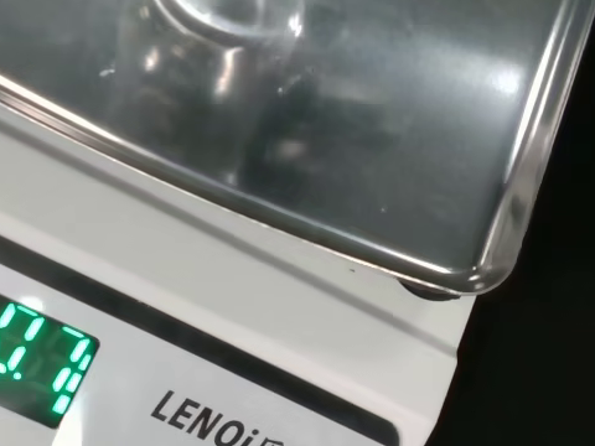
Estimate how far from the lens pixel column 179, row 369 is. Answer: About 6.9 inches
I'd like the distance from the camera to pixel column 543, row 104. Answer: About 7.7 inches
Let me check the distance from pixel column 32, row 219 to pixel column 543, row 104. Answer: About 5.1 inches
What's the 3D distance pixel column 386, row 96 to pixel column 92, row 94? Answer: About 2.8 inches
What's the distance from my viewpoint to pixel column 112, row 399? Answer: About 6.9 inches
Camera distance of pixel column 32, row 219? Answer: About 6.8 inches
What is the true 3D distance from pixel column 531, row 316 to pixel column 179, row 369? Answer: About 4.1 inches
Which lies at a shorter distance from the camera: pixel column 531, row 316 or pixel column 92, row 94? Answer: Pixel column 92, row 94
